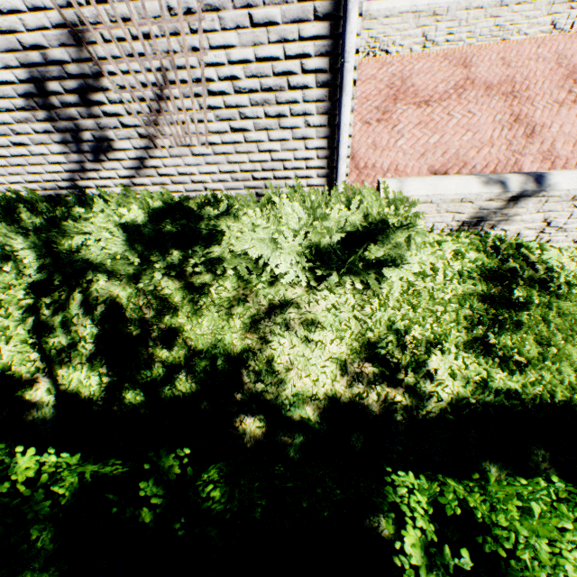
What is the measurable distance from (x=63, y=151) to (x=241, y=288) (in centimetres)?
256

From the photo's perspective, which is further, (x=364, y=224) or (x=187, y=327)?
(x=187, y=327)

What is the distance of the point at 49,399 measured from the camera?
3404 mm

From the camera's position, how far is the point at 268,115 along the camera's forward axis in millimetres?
2887

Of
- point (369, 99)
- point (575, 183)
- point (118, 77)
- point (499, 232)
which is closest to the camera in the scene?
point (118, 77)

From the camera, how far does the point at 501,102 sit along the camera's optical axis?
17.3ft

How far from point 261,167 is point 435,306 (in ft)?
8.69

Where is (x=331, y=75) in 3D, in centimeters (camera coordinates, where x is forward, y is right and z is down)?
(258, 38, -191)

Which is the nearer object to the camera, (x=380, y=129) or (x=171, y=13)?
(x=171, y=13)

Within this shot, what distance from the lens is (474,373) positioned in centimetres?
330

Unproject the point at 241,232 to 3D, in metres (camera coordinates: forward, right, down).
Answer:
(3.30, -0.54, -0.64)

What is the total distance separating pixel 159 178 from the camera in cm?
355

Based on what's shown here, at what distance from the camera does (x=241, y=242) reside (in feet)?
10.8

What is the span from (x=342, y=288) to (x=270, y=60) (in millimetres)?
2389

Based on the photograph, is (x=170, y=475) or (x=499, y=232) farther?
(x=499, y=232)

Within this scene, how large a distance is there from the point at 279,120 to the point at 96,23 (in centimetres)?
165

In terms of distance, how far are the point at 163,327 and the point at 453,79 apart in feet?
23.3

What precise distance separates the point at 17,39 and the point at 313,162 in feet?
9.28

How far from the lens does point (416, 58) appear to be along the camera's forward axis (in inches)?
251

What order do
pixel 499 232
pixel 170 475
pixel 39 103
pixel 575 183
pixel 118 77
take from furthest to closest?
pixel 499 232 → pixel 575 183 → pixel 39 103 → pixel 118 77 → pixel 170 475

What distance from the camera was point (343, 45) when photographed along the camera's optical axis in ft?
7.59

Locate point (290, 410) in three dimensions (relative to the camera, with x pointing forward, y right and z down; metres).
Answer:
(3.30, 0.03, 1.40)

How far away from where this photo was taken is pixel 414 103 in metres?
5.58
